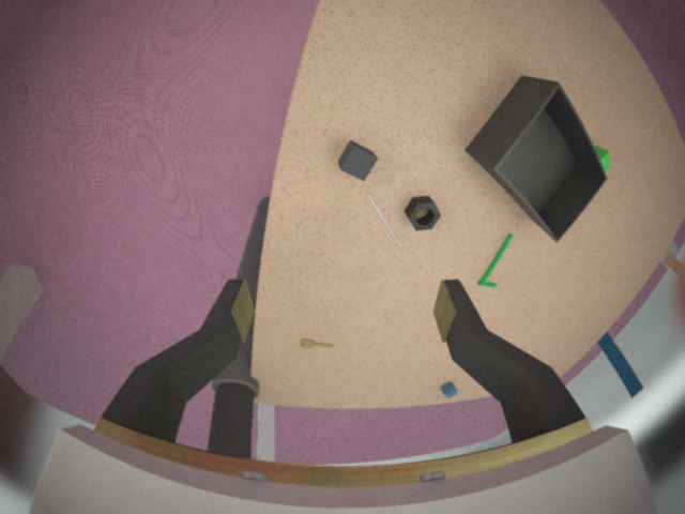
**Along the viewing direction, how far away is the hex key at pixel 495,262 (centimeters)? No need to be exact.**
35 cm.

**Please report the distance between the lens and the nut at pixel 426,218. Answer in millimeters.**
295 mm.

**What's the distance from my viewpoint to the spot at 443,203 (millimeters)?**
294 mm.

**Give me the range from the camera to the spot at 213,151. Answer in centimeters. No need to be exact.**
88 cm.

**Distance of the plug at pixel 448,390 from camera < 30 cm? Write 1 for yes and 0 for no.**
0

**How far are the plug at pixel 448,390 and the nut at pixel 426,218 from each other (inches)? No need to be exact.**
17 in.

